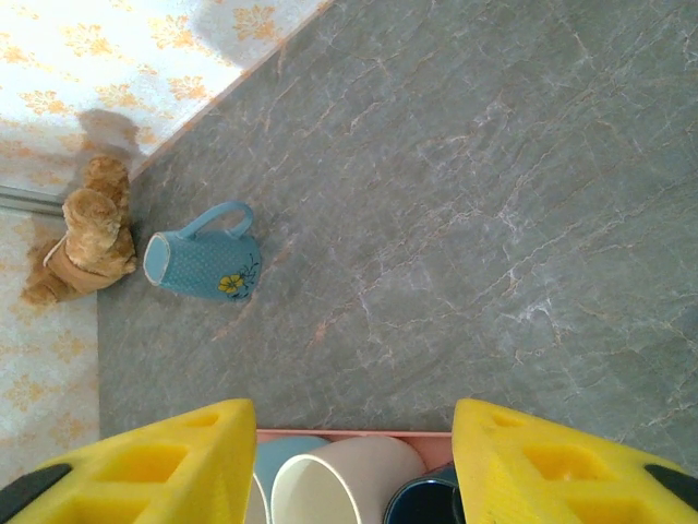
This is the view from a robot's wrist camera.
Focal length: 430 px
Prompt: For a person facing the camera, which one is on their right, the dark blue mug at pixel (430,499) or the yellow flower at pixel (231,283)?
A. the yellow flower
B. the dark blue mug
Response: A

Prompt: If pixel size alone were used to judge real size, would that method overestimate or underestimate the dark blue mug at pixel (430,499) relative to the pale blue mug at pixel (214,264)?
A. underestimate
B. overestimate
Response: B

Prompt: Is the pixel column number of the handle higher than that of the image's centre column?
A. no
B. yes
Response: A

Prompt: If a detector's box for the dark blue mug at pixel (430,499) landed squarely on the yellow flower at pixel (231,283), is the box displaced to the left or right of where it belongs?
A. left
B. right
Response: A

Prompt: If someone blew on the handle from the side facing away from the middle of the photo, which way would it drift in the image, left or right?
A. left
B. right
Response: B

